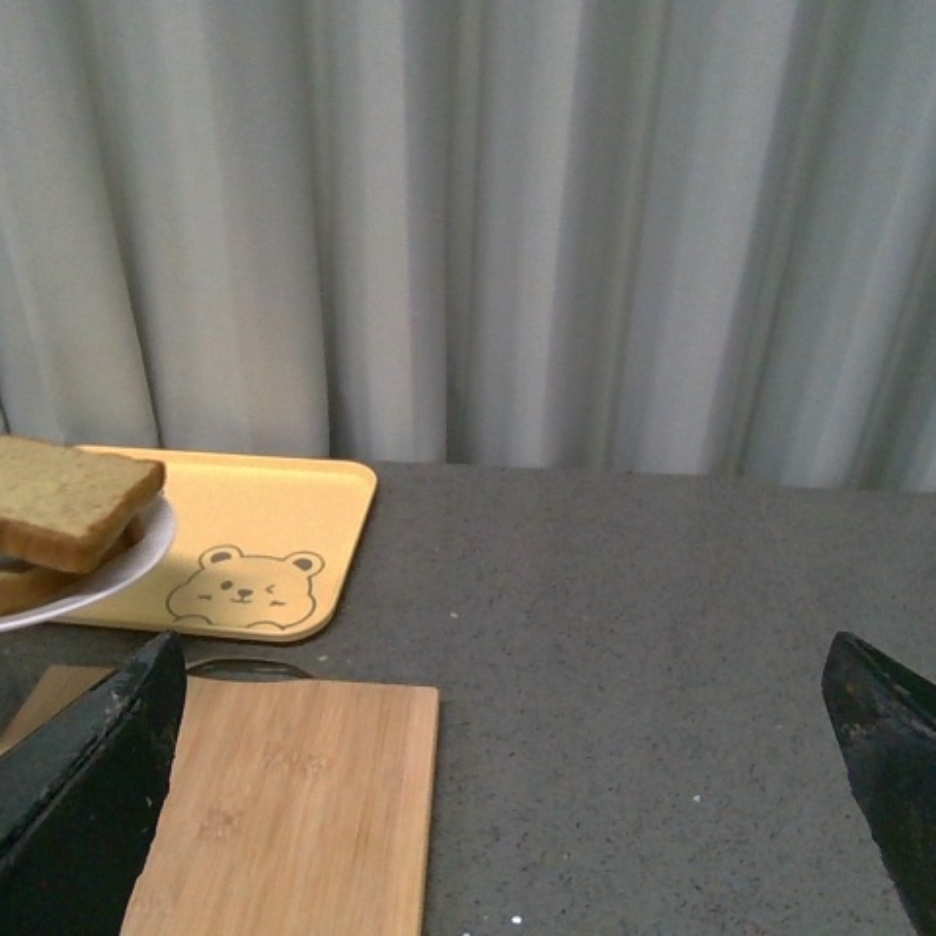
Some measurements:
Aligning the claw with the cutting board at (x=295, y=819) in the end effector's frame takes 2.8 inches left and 10.3 inches down.
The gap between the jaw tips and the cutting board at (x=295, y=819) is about 12.5 inches.
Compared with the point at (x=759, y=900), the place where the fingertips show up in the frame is higher.
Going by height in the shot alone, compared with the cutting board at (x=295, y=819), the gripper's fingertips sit higher.
